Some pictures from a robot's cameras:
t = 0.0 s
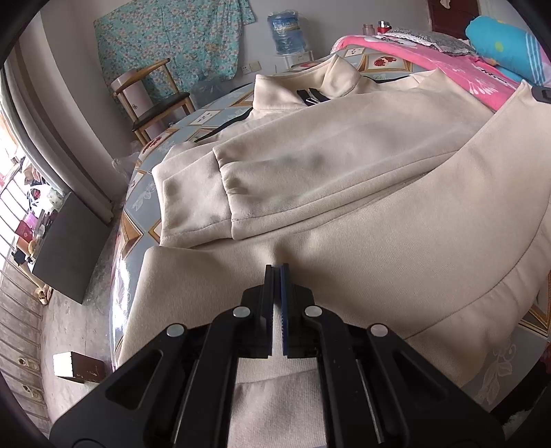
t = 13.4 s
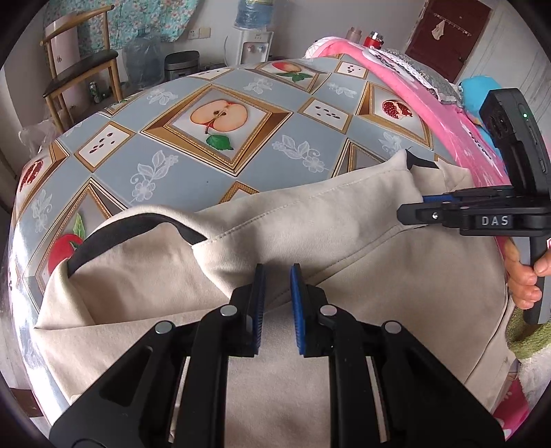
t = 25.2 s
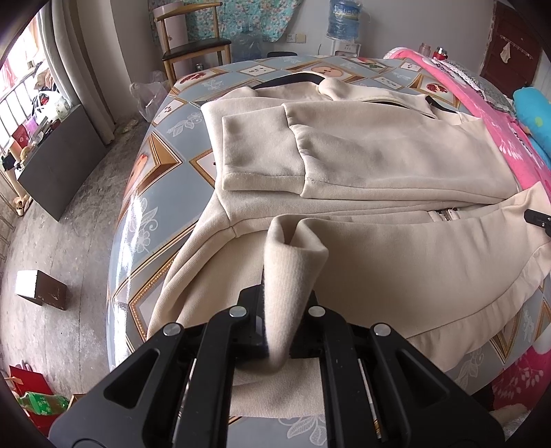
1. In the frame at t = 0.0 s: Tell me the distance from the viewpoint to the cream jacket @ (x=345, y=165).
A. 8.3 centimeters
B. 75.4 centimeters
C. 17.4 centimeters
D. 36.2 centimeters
C.
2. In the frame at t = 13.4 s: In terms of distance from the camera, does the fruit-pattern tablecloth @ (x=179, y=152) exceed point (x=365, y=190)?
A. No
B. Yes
B.
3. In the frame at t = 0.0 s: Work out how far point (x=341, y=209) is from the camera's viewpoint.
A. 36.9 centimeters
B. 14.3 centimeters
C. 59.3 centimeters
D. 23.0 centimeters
B.
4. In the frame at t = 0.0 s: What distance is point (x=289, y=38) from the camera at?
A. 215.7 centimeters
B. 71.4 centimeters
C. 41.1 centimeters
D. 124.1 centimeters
D.
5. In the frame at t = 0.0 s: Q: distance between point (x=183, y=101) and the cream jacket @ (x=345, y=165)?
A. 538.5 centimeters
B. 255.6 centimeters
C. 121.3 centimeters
C.
